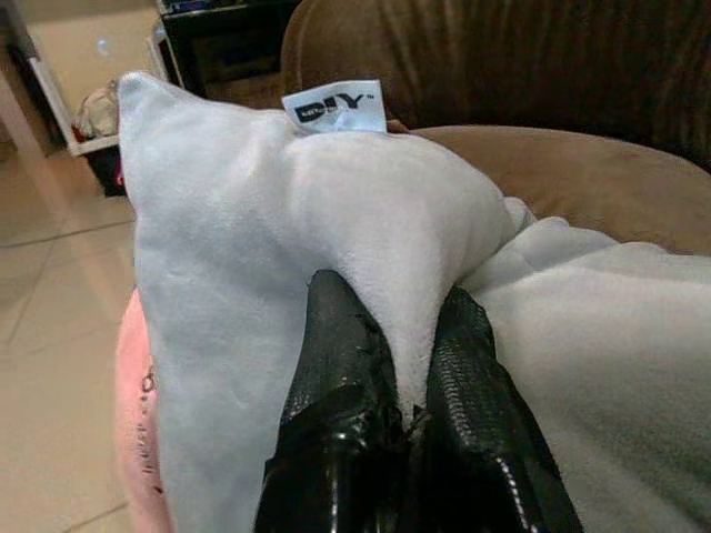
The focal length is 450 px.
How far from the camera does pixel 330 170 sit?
10.3cm

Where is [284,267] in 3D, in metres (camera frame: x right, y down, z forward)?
(-0.016, 0.001, 0.103)

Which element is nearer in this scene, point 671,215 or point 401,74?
point 671,215

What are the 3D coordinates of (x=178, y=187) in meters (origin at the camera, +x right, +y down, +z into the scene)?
(-0.049, -0.021, 0.124)

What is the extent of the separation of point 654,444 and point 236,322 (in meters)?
0.090

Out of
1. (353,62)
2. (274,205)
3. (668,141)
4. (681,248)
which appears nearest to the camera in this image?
(274,205)

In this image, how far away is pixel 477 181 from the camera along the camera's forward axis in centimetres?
11.6

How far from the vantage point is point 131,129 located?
0.145 meters

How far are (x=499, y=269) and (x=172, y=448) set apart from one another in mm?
96

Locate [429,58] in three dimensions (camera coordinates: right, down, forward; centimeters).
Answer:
(12.6, -34.6, 76.0)

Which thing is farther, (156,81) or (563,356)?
(156,81)

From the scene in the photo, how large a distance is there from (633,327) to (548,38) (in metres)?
0.666

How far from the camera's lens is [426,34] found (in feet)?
2.464

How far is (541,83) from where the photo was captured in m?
0.647

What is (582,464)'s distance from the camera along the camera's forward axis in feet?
0.258

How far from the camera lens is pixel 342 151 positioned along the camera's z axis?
10.6 centimetres

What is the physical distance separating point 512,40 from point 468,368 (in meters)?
0.733

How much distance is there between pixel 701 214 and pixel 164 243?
0.416 metres

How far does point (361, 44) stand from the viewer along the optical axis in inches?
30.02

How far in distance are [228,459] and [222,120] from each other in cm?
9.7

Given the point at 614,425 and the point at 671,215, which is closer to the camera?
the point at 614,425

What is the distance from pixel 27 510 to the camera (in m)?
0.682

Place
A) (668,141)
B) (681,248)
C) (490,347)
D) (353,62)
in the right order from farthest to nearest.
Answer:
(353,62) > (668,141) > (681,248) > (490,347)
